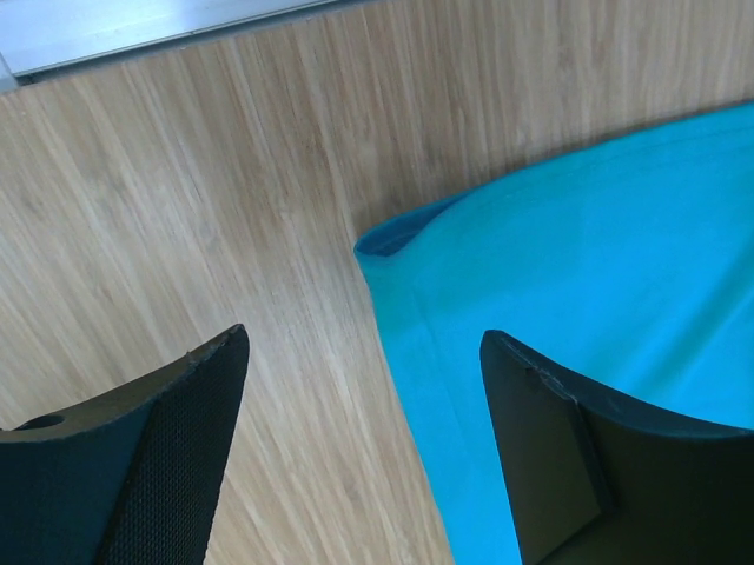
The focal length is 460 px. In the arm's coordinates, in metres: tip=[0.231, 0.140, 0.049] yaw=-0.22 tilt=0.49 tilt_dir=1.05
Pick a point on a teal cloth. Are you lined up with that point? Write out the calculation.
Teal cloth: at (606, 253)
Where the gripper would land: (352, 291)
Error right in the picture ~ 0.107 m
Error up in the picture ~ 0.013 m
Picture right, in the arm's axes = (cos(yaw), sin(yaw)) = (cos(-0.22), sin(-0.22)) = (0.976, -0.218)
Picture up, in the arm's axes = (-sin(yaw), cos(yaw)) = (0.218, 0.976)
Move = error right * picture right + error up * picture up = 0.107 * (0.976, -0.218) + 0.013 * (0.218, 0.976) = (0.107, -0.011) m
New position = tip + move = (0.231, 0.140) + (0.107, -0.011) = (0.338, 0.129) m
Length of the move = sqrt(0.107**2 + (-0.011)**2) = 0.108 m
Lined up (within 0.02 m)? 0.108 >= 0.02, so no
